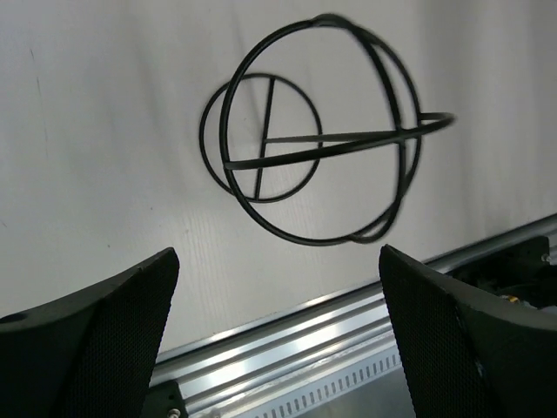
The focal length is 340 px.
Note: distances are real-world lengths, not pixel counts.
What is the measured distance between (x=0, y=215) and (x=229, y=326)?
0.255 meters

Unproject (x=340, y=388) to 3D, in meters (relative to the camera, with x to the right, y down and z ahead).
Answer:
(0.082, 0.245, 0.468)

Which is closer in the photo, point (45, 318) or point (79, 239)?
point (45, 318)

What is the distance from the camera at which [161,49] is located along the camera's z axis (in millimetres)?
340

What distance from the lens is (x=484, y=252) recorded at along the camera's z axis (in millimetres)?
523

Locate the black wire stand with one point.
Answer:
[313,156]

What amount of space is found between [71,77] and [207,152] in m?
0.143

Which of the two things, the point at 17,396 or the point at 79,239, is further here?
the point at 79,239

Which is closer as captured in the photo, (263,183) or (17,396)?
(17,396)

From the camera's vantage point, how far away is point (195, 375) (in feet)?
1.297

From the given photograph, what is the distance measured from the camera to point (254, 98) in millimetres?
378

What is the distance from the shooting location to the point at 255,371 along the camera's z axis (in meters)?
0.420

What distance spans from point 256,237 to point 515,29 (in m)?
0.480

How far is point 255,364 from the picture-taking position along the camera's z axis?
1.374ft

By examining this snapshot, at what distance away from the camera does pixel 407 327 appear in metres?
0.115

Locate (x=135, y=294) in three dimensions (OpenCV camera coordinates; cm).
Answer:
(-4.5, 2.6, 10.5)

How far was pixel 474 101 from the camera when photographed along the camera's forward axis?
48.1cm

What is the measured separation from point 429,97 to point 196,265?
37.0 centimetres
